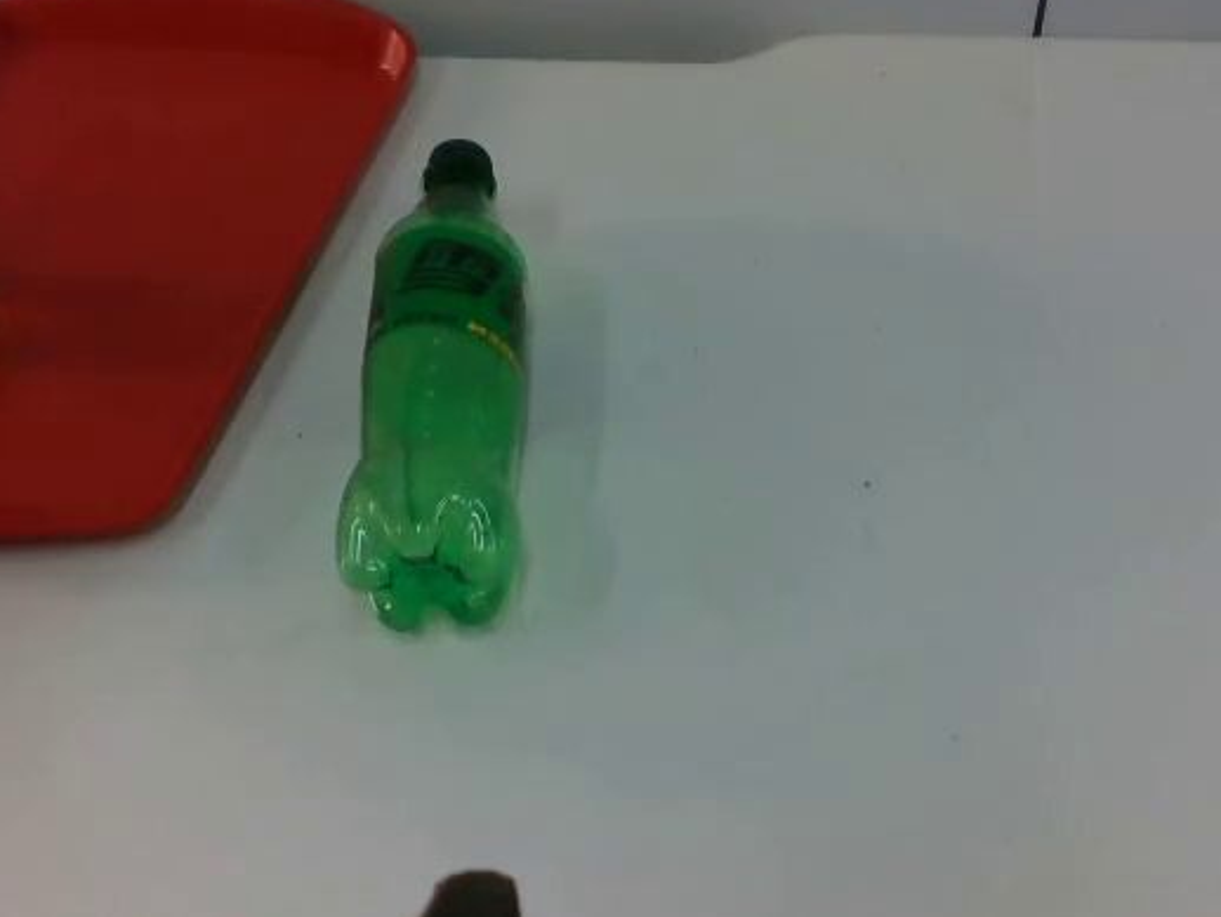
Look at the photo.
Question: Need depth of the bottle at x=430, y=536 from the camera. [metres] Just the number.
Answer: 0.460

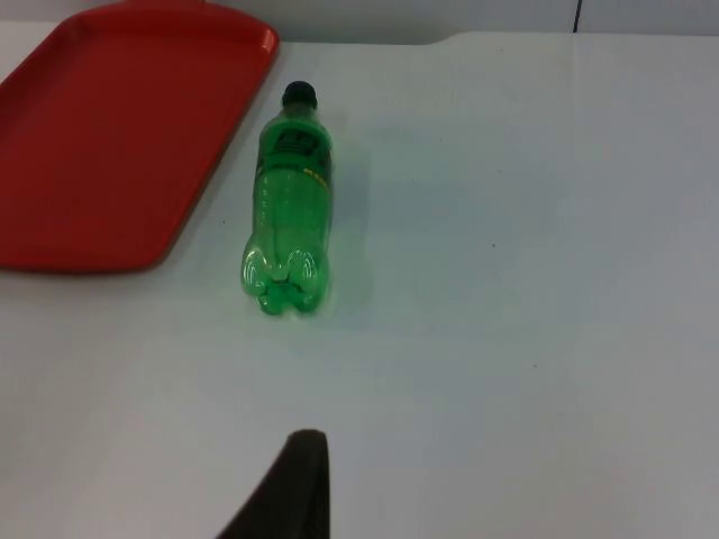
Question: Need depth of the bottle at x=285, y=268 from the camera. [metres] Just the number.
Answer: 0.460

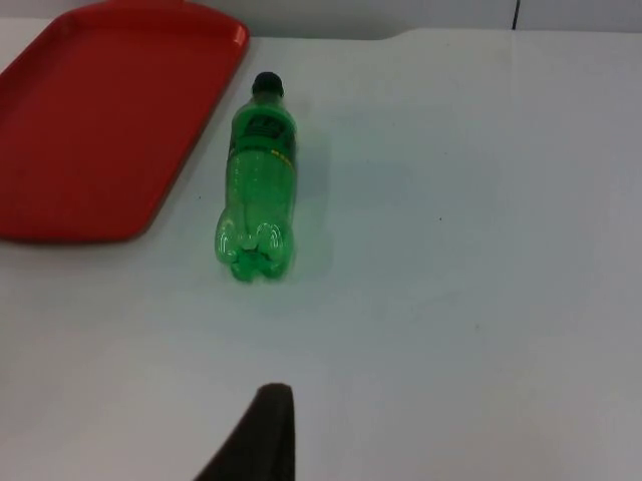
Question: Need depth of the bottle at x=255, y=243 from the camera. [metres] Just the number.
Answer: 0.459

